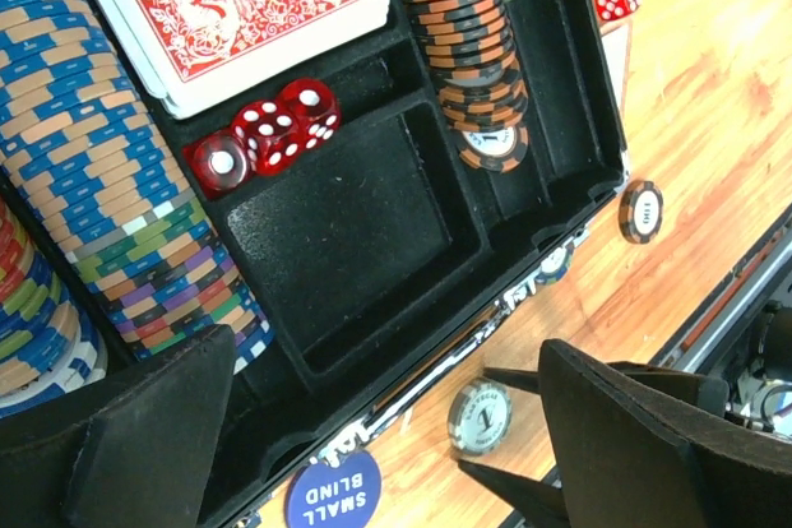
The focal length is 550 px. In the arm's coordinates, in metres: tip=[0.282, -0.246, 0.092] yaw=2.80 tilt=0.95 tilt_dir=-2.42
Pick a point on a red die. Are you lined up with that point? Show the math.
Red die: pixel (308, 98)
Where the gripper would land if it went straight down: (277, 309)
Gap right in the picture ≈ 0.001 m
Gap up in the picture ≈ 0.076 m
Picture right, in the arm's axes = (cos(yaw), sin(yaw)) = (cos(2.80), sin(2.80)) = (-0.942, 0.335)
Picture up, in the arm's axes = (-sin(yaw), cos(yaw)) = (-0.335, -0.942)
Move = gap right × picture right + gap up × picture up = 0.001 × (-0.942, 0.335) + 0.076 × (-0.335, -0.942) = (-0.026, -0.071) m
Target = tip + move = (0.282, -0.246) + (-0.026, -0.071) = (0.256, -0.317) m
Length of the move = √((-0.026)² + (-0.071)²) = 0.076 m
Lined up (within 0.02 m)? 0.076 ≥ 0.02, so no
